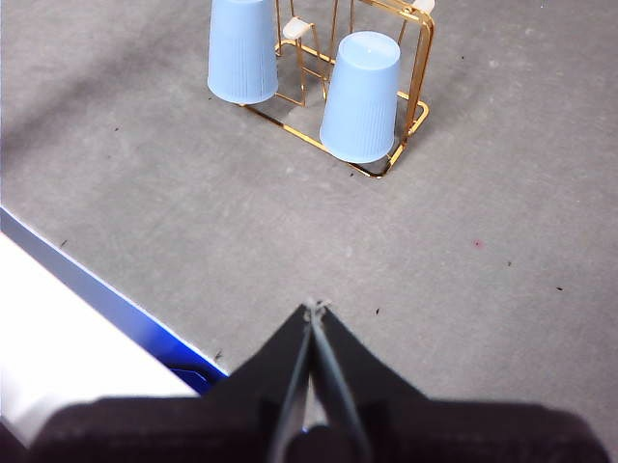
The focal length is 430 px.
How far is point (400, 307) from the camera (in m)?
0.439
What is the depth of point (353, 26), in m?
0.611
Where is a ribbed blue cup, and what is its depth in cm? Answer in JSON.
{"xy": [357, 130], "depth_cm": 42.6}
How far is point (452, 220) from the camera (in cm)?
47.8
